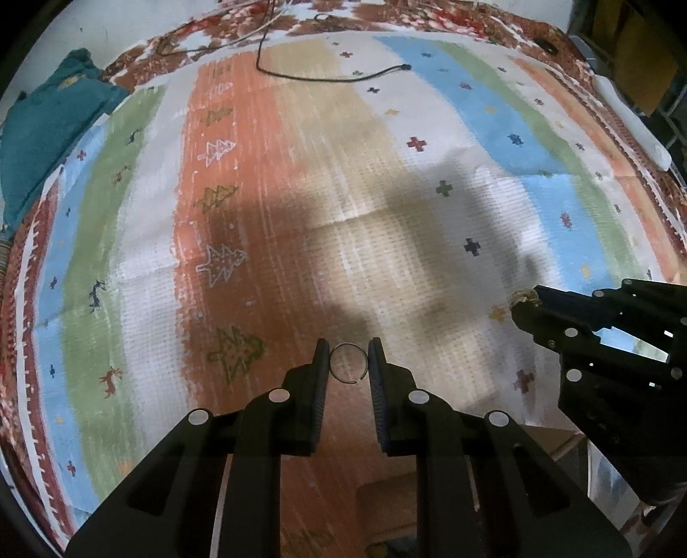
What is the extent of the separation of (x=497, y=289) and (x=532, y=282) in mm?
38

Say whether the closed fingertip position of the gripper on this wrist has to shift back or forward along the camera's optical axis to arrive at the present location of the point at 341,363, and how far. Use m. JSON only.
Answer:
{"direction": "forward", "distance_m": 0.031}

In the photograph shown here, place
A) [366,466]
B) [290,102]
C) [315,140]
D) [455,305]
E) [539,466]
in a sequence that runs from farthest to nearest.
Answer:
[290,102] → [315,140] → [455,305] → [366,466] → [539,466]

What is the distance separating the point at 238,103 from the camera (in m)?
0.242

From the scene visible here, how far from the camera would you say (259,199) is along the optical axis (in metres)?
0.199

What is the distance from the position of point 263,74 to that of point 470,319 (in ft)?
1.259

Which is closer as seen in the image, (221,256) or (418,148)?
(221,256)

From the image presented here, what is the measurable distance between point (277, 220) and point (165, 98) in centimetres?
33.6

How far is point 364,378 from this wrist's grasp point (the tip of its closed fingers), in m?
0.039

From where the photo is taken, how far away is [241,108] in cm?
23.9

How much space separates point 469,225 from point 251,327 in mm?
183

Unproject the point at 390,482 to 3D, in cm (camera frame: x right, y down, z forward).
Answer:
(2.8, 13.1, 13.6)

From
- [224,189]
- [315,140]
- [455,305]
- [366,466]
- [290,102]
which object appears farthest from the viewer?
[290,102]

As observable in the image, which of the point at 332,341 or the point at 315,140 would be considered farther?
the point at 315,140

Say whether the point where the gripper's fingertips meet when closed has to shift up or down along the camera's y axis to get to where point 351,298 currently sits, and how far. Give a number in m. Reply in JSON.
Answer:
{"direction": "up", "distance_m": 0.024}

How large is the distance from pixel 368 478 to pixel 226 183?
254 millimetres

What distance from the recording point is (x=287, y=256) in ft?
0.604

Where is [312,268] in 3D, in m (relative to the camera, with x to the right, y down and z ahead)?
(-0.024, -0.011, 0.182)

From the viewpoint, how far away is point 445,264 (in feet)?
0.611

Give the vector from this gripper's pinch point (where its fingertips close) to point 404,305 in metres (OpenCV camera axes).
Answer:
(0.039, -0.019, 0.046)

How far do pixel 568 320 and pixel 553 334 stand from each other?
0.011 m

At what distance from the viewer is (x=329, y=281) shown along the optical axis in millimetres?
180

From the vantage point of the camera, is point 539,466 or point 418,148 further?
point 418,148

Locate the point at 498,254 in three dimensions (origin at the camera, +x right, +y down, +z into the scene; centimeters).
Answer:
(12.2, -2.3, 18.9)

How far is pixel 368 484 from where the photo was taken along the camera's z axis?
13.5 cm

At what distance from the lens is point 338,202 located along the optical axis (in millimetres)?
200

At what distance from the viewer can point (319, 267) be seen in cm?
18.3
